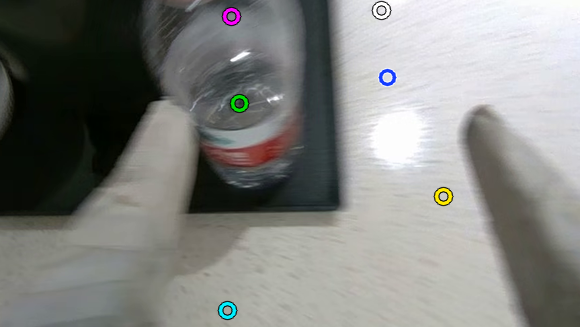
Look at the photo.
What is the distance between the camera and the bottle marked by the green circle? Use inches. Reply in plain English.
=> The depth is 7 inches.
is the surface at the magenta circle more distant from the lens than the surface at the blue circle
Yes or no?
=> No
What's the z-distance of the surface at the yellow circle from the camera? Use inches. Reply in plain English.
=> 12 inches from the camera.
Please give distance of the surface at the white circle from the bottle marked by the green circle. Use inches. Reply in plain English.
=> Close to 9 inches.
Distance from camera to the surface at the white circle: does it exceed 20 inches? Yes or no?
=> No
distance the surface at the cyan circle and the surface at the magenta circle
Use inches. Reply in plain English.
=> They're about 8 inches apart.
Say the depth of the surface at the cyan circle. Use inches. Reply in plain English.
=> Close to 11 inches.
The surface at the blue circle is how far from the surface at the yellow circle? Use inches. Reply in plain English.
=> The distance is about 4 inches.
